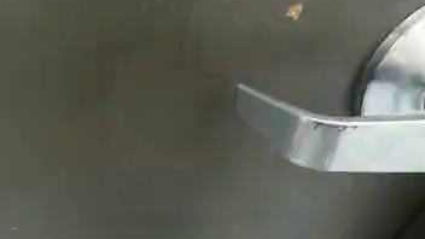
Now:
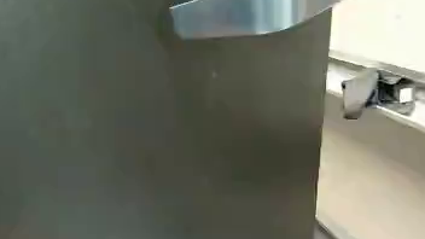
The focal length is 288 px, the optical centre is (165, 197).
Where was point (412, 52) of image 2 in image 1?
hidden
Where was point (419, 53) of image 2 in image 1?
hidden
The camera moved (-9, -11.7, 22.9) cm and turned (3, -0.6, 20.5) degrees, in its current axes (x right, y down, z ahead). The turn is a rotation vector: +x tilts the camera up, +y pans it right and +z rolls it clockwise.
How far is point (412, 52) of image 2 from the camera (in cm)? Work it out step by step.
Match in image 1: hidden, so can't triangulate
Estimated depth ≈ 56.3 cm
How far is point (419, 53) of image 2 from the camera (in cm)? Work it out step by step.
Match in image 1: hidden, so can't triangulate
Estimated depth ≈ 55.2 cm
